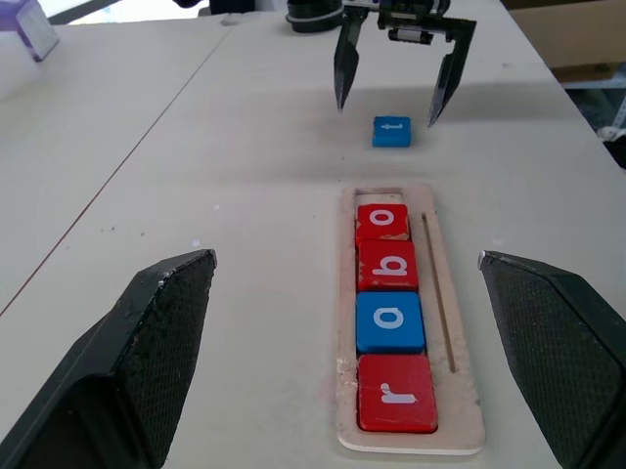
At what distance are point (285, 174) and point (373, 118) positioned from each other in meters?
0.107

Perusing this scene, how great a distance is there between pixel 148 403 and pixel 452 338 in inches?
5.92

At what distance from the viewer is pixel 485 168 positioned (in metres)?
0.279

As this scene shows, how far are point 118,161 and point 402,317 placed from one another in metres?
0.271

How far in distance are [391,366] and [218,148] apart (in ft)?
0.775

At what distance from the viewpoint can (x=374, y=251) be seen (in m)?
0.216

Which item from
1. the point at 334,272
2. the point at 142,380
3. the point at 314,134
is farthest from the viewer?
the point at 314,134

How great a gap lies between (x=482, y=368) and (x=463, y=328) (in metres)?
0.020

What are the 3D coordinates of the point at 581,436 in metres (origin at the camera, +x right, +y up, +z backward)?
(0.046, -0.034, -0.065)

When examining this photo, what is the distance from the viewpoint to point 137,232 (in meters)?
0.259

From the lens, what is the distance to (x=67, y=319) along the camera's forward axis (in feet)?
0.694

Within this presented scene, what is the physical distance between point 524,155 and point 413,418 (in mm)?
225

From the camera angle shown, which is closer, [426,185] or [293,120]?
[426,185]

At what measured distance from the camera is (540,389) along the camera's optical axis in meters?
0.076

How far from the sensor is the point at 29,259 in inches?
9.70

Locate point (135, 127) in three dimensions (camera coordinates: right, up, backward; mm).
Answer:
(-172, 108, -363)

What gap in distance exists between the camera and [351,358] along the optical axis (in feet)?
0.588

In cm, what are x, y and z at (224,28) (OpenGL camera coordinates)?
(-13.4, 31.4, -56.0)

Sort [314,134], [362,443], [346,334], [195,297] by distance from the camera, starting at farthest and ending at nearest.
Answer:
[314,134] → [346,334] → [362,443] → [195,297]

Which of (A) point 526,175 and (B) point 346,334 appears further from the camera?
(A) point 526,175

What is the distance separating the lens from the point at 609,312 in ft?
0.219

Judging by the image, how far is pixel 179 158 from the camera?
319mm

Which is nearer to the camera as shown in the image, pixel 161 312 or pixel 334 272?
pixel 161 312
